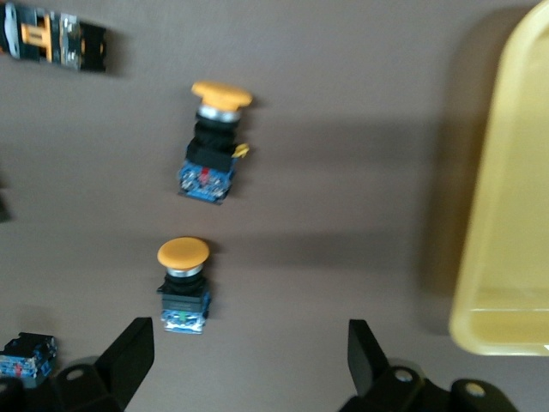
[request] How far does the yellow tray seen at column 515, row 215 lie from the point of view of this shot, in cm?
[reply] 25.7 centimetres
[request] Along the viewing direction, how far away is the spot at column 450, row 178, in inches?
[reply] 9.8 inches
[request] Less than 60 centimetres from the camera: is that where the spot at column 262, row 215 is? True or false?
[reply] True
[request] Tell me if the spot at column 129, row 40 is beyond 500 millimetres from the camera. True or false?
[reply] False
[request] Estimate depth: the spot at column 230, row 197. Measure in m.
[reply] 0.264 metres
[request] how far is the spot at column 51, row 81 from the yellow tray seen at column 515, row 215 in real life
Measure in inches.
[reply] 14.2 inches
